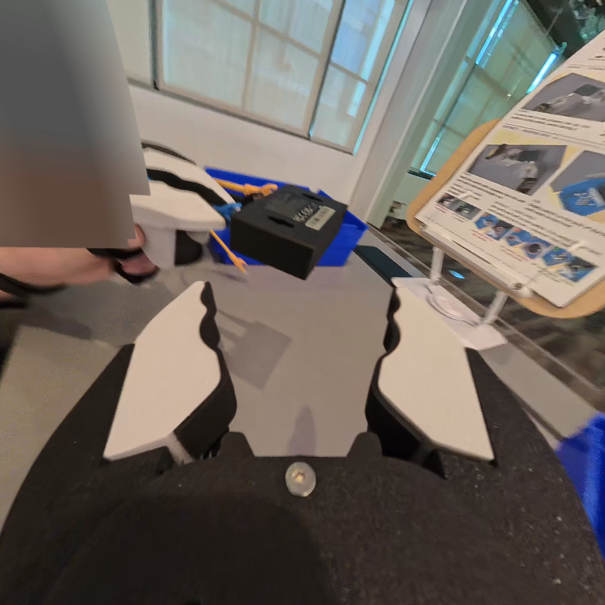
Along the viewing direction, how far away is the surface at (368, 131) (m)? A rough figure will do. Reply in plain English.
3.19 m, roughly.
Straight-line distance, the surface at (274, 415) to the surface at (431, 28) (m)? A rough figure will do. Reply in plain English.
My estimate is 3.98 m.
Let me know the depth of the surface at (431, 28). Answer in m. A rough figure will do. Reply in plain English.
Approximately 2.60 m.
